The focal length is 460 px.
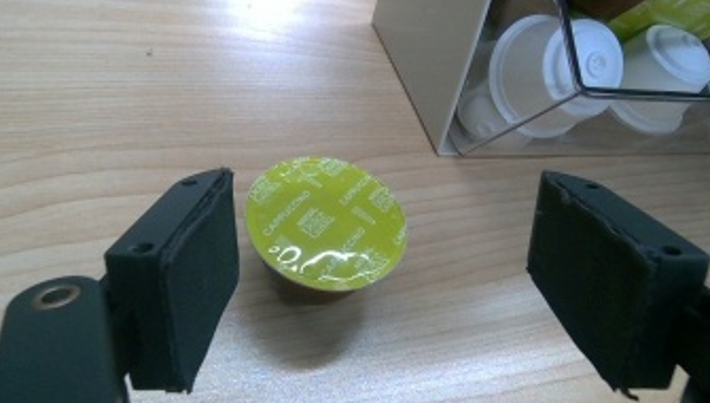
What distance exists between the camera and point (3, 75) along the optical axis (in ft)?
0.66

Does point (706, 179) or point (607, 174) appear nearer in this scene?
point (607, 174)

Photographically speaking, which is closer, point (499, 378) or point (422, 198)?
point (499, 378)

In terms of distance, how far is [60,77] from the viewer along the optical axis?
20.9 cm

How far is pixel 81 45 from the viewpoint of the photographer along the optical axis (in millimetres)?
225

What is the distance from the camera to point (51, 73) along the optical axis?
209mm

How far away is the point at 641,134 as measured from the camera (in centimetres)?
24.1

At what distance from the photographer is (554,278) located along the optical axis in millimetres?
101

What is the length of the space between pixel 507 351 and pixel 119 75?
0.21 metres

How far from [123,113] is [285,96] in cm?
7.6

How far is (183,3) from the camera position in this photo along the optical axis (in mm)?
269

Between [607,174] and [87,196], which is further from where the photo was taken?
[607,174]

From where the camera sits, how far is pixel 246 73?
0.794 ft

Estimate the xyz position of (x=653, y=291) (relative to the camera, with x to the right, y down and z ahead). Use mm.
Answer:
(48, 14, 73)

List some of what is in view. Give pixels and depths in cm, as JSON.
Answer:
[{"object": "green-lidded coffee capsule", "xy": [327, 221], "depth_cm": 14.7}]

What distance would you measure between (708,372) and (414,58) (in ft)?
0.71

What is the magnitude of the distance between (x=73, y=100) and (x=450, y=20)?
17.5cm

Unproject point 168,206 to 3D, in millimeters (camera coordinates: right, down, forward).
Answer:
(-35, 1, 85)
